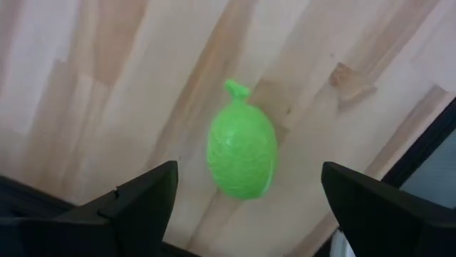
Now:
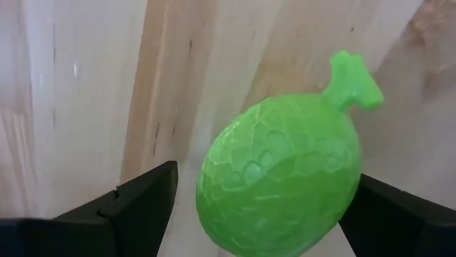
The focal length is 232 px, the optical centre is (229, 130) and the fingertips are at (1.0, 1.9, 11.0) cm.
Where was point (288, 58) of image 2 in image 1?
[275, 80]
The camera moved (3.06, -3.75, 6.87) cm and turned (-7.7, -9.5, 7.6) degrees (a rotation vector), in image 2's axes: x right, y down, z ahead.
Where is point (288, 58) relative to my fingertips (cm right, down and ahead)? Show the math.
Match in image 1: (275, 80)
Lens distortion: small
Without the rotation = (275, 80) rotated by (7.7, 9.5, -7.6) degrees = (310, 34)
Shift in y = 34 - 58 = -24 px
Pixels from centre = 34 - 130 = -96 px
Depth = (focal length * move down - pixels from centre * move ahead) / shift = (232 * (-3.75) - (-96) * 6.87) / (-24) = (-870 - (-659.52)) / (-24) = -210.48 / (-24) = 8.8 cm
Right of the camera = (x - centre x) * depth / focal length = (288 - 229) * 8.8 / 232 = 2.2 cm
Down from the camera = (y - centre y) * depth / focal length = (58 - 130) * 8.8 / 232 = -2.7 cm
Offset = (right, down, depth) - fingertips = (2.2, -2.7, 8.8) - (1.0, 1.9, 11.0) = (1.2, -4.6, -2.2) cm
If I closed now, would that point be between the fingertips? no
